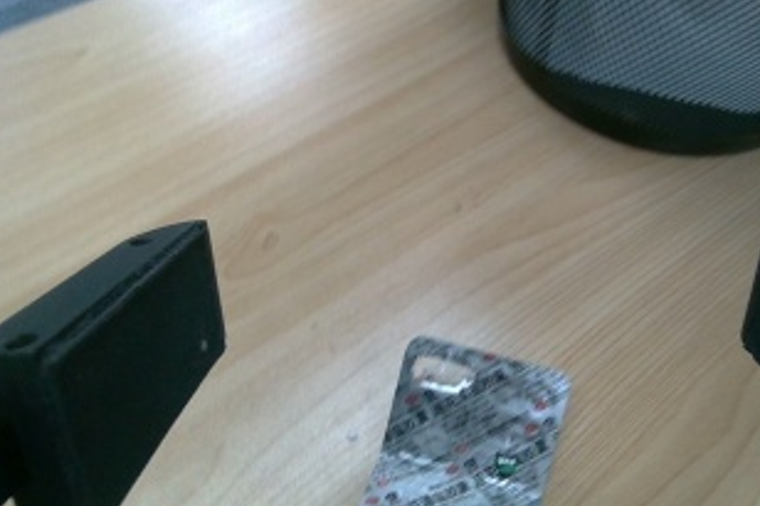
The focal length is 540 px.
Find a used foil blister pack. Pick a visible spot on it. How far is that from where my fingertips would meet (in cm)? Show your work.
Where the fingertips would meet: at (497, 256), depth ≈ 11.2 cm
Used foil blister pack: at (457, 482), depth ≈ 18.2 cm
Forward = object depth - fingertip depth = 18.2 - 11.2 = 7.0 cm
Right of the fingertips ≈ -0.7 cm
Down from the fingertips ≈ 7.8 cm
Total distance = sqrt(forward^2 + right^2 + down^2) = sqrt(7.0^2 + (-0.7)^2 + 7.8^2) = 10.5 cm
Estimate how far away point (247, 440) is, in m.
0.192
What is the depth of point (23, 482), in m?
0.060
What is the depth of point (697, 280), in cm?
23.0
